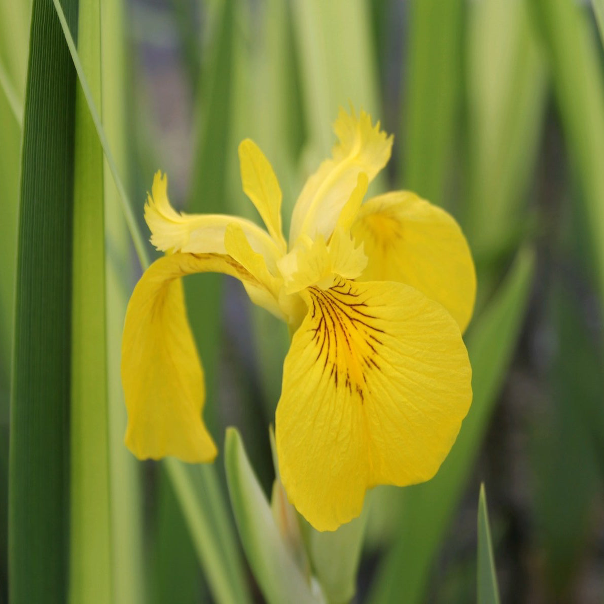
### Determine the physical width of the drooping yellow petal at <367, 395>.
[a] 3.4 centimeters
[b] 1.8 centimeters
[a]

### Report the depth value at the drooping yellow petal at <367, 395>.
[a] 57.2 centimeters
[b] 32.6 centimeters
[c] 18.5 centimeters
[c]

